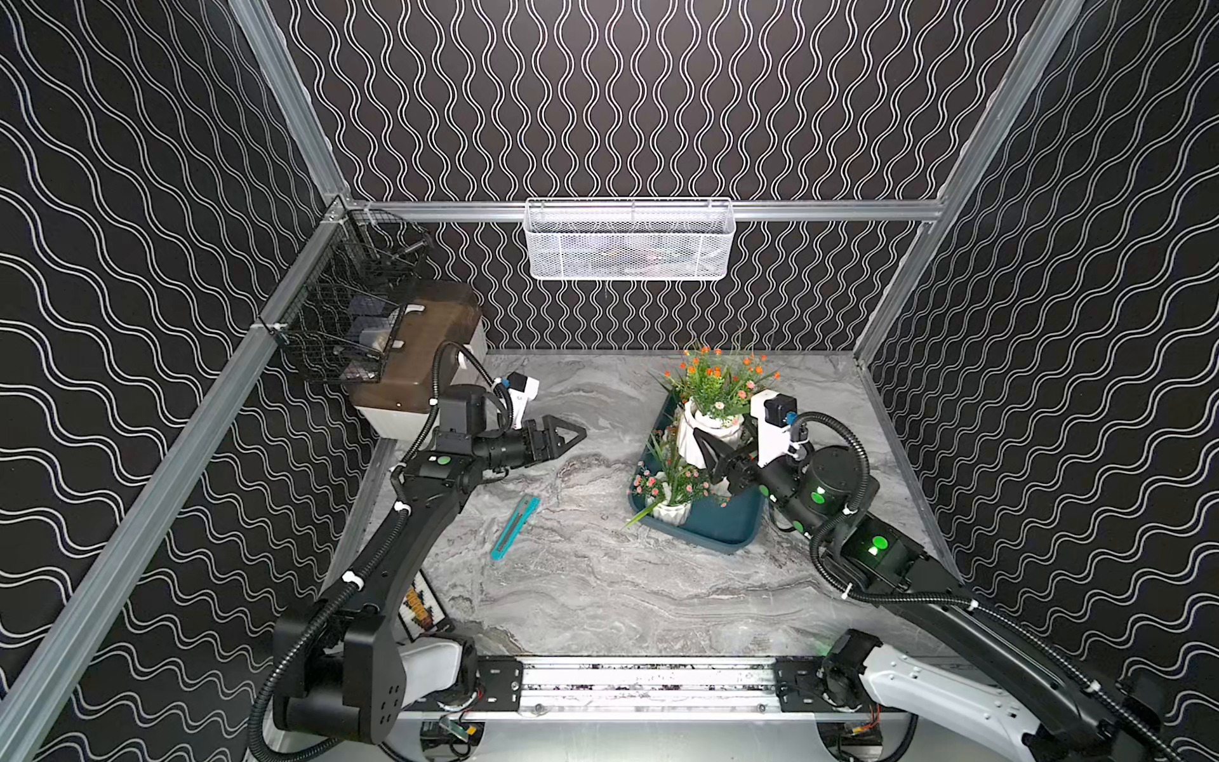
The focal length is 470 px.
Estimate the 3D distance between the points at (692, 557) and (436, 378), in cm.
57.0
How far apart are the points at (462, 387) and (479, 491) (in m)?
0.382
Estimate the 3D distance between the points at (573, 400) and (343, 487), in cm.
51.8
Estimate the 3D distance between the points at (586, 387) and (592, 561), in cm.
42.9
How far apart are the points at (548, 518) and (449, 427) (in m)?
0.382
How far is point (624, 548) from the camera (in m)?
0.906
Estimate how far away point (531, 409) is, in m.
1.111
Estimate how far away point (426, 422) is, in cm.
63.3
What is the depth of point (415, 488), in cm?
55.4
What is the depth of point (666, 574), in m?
0.872
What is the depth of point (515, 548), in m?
0.900
